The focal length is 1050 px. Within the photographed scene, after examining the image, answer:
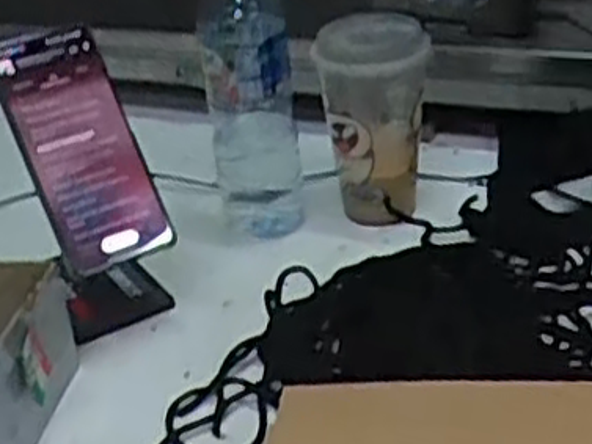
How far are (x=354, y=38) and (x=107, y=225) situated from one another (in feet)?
0.719

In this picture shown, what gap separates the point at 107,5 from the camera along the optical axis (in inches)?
45.08

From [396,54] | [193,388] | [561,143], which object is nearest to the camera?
[193,388]

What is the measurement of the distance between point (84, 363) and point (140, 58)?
445 mm

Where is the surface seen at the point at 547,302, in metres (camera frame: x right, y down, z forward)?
(0.164, 0.053, 0.692)

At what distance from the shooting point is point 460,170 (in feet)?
2.896

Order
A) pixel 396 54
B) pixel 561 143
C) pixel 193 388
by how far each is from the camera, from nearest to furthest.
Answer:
pixel 193 388
pixel 396 54
pixel 561 143

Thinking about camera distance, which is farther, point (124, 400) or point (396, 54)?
point (396, 54)

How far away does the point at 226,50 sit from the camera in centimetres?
74.8

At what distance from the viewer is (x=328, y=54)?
0.763 metres

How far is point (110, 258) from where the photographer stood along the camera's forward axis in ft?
2.292

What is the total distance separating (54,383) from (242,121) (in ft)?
0.827

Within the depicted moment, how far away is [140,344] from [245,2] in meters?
0.263

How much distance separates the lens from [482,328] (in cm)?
67.2

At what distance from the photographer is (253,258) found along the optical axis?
783 mm

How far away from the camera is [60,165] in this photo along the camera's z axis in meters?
0.682

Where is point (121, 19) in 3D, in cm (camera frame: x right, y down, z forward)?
(-19.0, -22.0, 114.6)

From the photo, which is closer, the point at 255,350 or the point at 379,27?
the point at 255,350

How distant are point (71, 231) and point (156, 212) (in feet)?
0.193

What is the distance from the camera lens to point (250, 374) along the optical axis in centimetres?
65.7

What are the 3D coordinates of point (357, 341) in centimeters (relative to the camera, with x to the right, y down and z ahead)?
(3.9, 7.7, 67.6)

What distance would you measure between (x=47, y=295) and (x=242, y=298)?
0.131 meters

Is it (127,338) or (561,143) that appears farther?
(561,143)
